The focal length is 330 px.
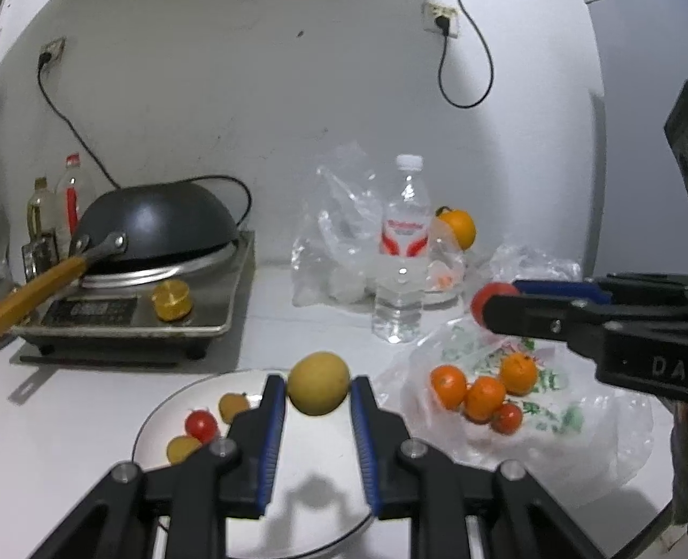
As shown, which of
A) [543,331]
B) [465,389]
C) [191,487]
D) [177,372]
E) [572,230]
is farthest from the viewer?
[572,230]

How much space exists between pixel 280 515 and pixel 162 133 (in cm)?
73.4

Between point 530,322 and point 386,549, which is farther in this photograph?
point 386,549

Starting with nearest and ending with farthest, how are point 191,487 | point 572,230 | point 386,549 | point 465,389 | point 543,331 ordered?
1. point 191,487
2. point 543,331
3. point 386,549
4. point 465,389
5. point 572,230

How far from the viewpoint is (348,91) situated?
2.075 ft

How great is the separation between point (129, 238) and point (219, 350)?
0.646 ft

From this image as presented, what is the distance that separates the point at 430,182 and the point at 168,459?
2.366 feet

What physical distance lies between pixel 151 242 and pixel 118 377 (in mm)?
186

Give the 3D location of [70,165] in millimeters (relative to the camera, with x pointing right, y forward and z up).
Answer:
(-550, 468, 252)

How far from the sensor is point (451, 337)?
350mm

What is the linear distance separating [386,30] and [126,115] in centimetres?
62.3

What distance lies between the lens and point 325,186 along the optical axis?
468 mm

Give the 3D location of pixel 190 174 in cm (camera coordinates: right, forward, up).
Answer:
(-32.9, 63.2, 23.5)

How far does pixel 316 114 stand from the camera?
0.64m

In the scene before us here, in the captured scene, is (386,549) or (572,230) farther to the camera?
(572,230)

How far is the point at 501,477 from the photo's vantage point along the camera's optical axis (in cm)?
6.2

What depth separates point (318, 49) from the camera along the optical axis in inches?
23.29

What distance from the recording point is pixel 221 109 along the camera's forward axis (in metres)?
0.60

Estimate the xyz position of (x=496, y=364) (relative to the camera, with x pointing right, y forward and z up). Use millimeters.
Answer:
(185, 353, -97)

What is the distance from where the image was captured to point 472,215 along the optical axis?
759mm

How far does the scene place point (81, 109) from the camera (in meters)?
0.52

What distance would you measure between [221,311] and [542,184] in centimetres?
86.7

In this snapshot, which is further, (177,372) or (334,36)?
(334,36)
